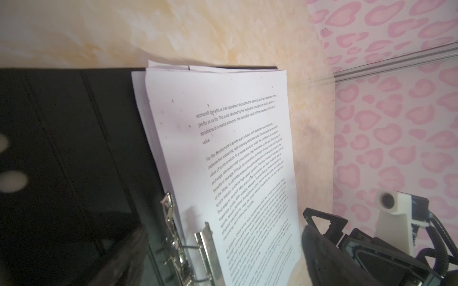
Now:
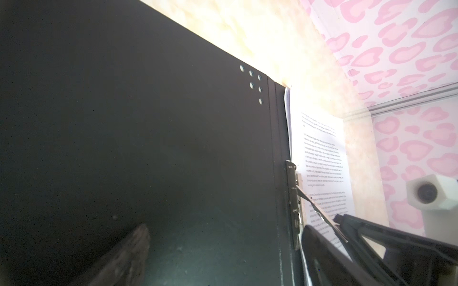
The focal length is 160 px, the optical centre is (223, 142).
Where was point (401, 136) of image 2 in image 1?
[358, 105]
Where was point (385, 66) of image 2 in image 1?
[359, 27]
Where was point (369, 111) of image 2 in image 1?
[334, 78]
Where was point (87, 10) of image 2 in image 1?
out of view
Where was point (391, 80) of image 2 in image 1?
[360, 45]
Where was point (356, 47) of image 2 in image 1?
[334, 0]
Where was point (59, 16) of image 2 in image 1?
out of view
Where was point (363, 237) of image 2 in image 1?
moved
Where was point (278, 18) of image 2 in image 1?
out of view
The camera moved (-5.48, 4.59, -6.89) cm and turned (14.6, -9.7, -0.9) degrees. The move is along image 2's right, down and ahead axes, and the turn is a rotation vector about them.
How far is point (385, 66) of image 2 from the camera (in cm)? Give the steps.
Match in image 1: (359, 27)
Lens distortion: small, but non-square pixels can throw off triangulation
Estimated depth ≈ 50.9 cm
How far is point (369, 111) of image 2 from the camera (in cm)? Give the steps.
Match in image 1: (334, 78)
Lens distortion: small
With the camera's turn undone = (334, 78) rotated by (-14.6, 9.7, 0.9) degrees = (370, 118)
Disparity in y = 118 − 111 = 7 px, too small to triangulate
Estimated depth ≈ 67.1 cm
